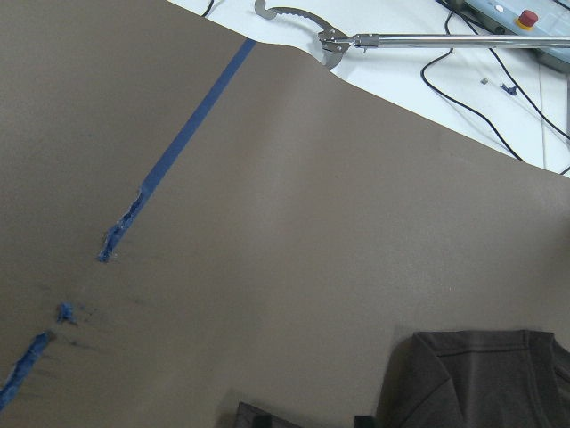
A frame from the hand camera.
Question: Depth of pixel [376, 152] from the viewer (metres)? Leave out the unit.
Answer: 0.361

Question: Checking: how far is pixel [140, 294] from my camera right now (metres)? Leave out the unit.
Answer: 0.249

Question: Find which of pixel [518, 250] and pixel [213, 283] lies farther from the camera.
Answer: pixel [518, 250]

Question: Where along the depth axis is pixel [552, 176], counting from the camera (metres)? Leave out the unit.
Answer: 0.405

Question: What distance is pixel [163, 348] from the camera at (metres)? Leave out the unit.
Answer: 0.237

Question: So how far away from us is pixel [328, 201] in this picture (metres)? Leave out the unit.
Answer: 0.320

